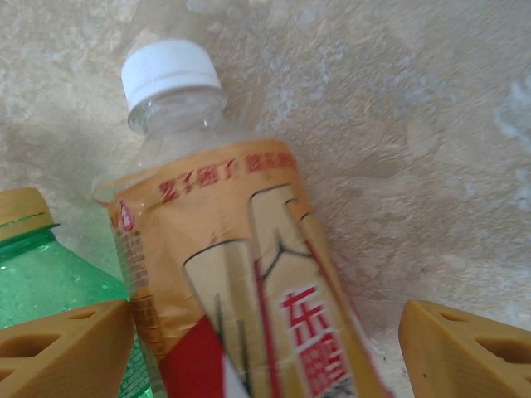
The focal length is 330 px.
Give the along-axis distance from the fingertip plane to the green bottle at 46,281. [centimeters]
2.2 cm
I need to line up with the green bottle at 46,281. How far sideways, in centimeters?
left 8.0 cm
